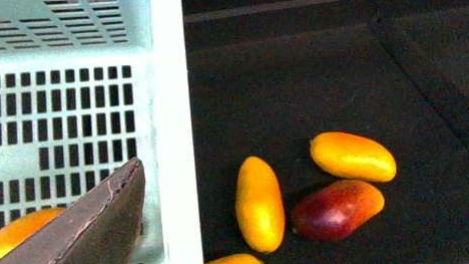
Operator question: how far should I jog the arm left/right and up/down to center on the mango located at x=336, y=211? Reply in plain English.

Move 6.6 centimetres to the right and 30.8 centimetres down to align with the mango located at x=336, y=211.

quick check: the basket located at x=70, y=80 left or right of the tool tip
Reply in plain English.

The basket located at x=70, y=80? left.

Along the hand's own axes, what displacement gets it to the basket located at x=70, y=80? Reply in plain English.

In the gripper's frame, the offset from the fingertips to the basket located at x=70, y=80 is 22.0 centimetres to the left, 13.1 centimetres down and 28.1 centimetres forward.

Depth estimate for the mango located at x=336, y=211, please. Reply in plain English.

Looks like 48.9 centimetres.

